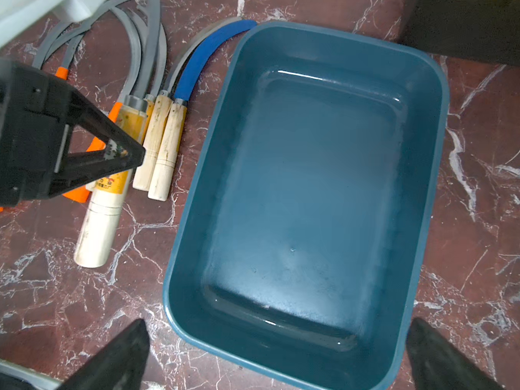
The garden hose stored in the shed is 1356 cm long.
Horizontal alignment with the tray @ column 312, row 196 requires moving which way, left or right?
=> Right
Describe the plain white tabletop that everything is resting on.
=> It isn't plain white; it's reddish-brown with pale veins.
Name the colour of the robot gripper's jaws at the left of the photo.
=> Black
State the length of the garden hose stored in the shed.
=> The garden hose in the shed is 1356 cm long.
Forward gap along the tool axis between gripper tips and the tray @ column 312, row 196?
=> 9.4 inches
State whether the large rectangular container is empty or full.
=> Empty
